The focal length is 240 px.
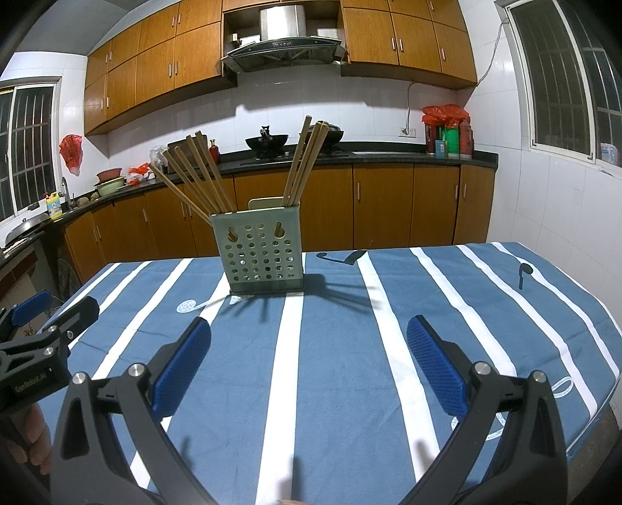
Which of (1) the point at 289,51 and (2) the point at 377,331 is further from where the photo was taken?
(1) the point at 289,51

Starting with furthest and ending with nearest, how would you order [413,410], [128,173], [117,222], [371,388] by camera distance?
1. [128,173]
2. [117,222]
3. [371,388]
4. [413,410]

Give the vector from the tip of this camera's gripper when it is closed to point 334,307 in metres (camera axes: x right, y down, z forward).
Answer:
(0.036, 0.044, 0.218)

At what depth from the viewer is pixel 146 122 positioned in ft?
5.552

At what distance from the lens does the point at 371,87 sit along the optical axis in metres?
1.632

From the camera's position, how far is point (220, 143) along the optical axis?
1.834 m

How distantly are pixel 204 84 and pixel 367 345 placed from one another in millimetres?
2012

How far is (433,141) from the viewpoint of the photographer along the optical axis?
1.677 m

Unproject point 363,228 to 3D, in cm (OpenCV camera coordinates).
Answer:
(36.6, -16.8, 158.6)

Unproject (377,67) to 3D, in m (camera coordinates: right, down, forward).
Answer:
(0.515, -1.404, 1.337)

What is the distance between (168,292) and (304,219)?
122.0cm

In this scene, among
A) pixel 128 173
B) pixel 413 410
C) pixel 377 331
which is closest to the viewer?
pixel 413 410

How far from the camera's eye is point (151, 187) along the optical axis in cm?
143.0

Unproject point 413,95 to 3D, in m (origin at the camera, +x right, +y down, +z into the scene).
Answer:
(0.924, -1.407, 1.635)

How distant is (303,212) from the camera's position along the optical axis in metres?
1.537

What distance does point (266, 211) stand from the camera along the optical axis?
1.061ft

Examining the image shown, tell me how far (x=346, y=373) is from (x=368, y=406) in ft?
0.164

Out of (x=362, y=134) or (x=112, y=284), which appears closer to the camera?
(x=112, y=284)

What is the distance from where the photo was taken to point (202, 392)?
0.214 meters

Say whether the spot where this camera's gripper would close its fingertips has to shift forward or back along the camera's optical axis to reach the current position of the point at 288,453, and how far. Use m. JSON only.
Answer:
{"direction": "forward", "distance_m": 0.026}

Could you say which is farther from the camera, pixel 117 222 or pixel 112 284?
pixel 117 222

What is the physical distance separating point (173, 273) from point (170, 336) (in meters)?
0.206

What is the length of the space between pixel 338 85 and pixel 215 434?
7.178 ft

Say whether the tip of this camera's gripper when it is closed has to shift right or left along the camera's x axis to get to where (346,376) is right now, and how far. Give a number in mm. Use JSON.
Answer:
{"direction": "right", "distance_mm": 39}

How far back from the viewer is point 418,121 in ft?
5.693

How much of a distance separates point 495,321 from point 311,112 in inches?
77.50

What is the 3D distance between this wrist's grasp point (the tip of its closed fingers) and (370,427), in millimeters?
145
